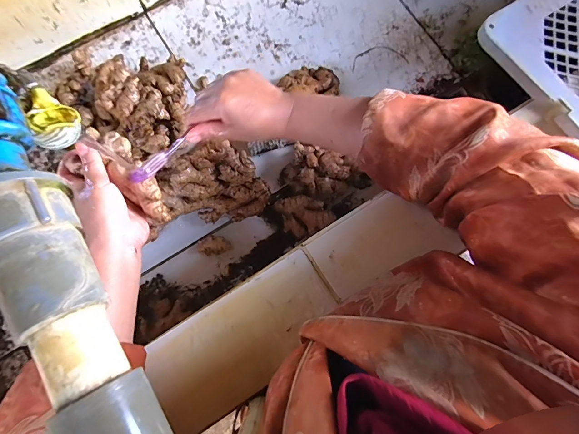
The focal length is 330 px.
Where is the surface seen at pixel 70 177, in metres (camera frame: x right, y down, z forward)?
(-0.243, -0.044, 0.361)

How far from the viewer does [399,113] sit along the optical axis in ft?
1.033

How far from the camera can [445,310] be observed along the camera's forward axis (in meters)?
0.221

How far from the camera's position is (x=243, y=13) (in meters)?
0.571

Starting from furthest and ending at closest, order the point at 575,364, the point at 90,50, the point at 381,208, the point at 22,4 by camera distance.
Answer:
the point at 90,50 → the point at 22,4 → the point at 381,208 → the point at 575,364

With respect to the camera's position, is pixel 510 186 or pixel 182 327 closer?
pixel 510 186

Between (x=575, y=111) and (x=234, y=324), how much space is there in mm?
438

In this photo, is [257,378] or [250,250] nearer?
[257,378]

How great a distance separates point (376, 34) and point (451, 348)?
1.801 feet

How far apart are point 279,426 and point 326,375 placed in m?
0.043

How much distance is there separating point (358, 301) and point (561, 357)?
0.429ft

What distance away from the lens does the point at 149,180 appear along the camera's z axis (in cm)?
34.5

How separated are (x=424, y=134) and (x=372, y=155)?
51 mm

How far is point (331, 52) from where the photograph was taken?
56.0 centimetres

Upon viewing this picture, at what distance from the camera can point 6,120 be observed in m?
0.144

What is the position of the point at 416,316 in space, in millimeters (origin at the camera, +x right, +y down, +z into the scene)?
(90, 71, 231)

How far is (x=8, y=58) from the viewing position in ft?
1.662

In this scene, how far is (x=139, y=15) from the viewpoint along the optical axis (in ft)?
1.852

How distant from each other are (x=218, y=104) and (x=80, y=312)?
267mm

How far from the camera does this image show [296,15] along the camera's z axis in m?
0.573

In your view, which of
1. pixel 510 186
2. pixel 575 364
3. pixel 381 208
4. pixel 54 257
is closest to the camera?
pixel 54 257

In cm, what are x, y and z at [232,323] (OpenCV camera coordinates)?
(-5.7, 10.6, 32.4)

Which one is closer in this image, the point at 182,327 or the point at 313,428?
the point at 313,428
